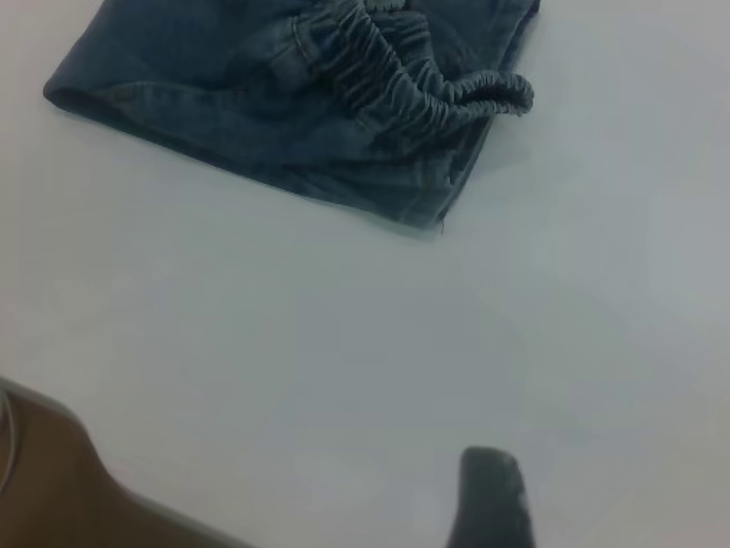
Compute the depth of the pants at (201,65) in camera coordinates. -> The depth is 0.553 m.
Can you tell how far the point at (293,314) is from the camera? -> Approximately 0.478 m.
Less than 1.2 m between the lens and the point at (492,84)? Answer yes or no. -> yes
Can you tell me whether the point at (268,15) or the point at (621,469) is closer to the camera? -> the point at (621,469)
Does the point at (417,169) fall at a range of less than 0.97 m from the camera? Answer yes or no. -> yes
From the camera, how far is the point at (230,360)? -> It's about 0.464 m away.
distance from camera to the point at (507,345)? -> 0.464 m from the camera.
